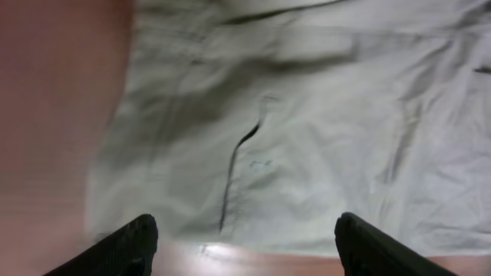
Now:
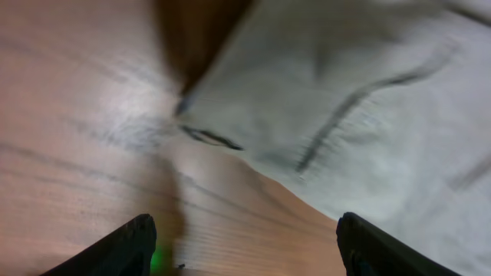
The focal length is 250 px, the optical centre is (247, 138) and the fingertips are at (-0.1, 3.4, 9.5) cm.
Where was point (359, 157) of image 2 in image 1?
[271, 196]
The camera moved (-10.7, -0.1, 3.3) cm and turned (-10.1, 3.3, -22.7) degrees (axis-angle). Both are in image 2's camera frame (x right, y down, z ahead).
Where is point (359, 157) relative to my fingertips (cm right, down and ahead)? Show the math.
Same point in image 1: (271, 196)
Lens distortion: small
Without the rotation = (271, 196) rotated by (10.1, -3.3, 22.7) degrees = (241, 154)
Shift in x = 241 - 359 = -118 px
Pixels from centre = 241 - 247 = -6 px
Depth = (focal length * move right - pixels from centre * move ahead) / shift = (250 * (-10.7) - (-6) * 3.3) / (-118) = (-2675 - (-19.8)) / (-118) = -2655.2 / (-118) = 22.5 cm
Right of the camera = (x - centre x) * depth / focal length = (359 - 247) * 22.5 / 250 = 10.1 cm
Down from the camera = (y - centre y) * depth / focal length = (157 - 138) * 22.5 / 250 = 1.7 cm
From the fingertips = (right, down, depth) - fingertips = (10.1, 1.7, 22.5) - (-0.1, 3.4, 9.5) = (10.2, -1.7, 13.0) cm
Would closing now pinch that exact spot? no
